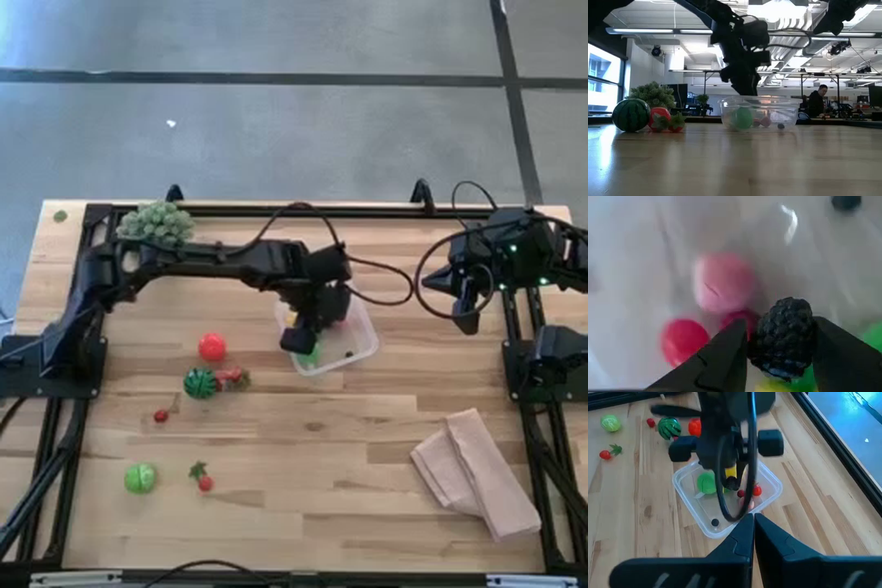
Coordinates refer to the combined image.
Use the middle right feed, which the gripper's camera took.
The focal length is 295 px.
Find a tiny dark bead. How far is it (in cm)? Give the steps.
Pixel: (847, 199)
Edge pixels: (830, 199), (861, 199)
Span in pixels = 861 − 830 = 31 px
True span ≈ 1.7 cm
Distance from the camera = focal length × true span / span in pixels = 295 × 1.7 / 31 = 16.2 cm
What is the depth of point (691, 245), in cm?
16.9
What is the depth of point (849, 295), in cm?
16.1
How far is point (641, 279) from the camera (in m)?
0.171
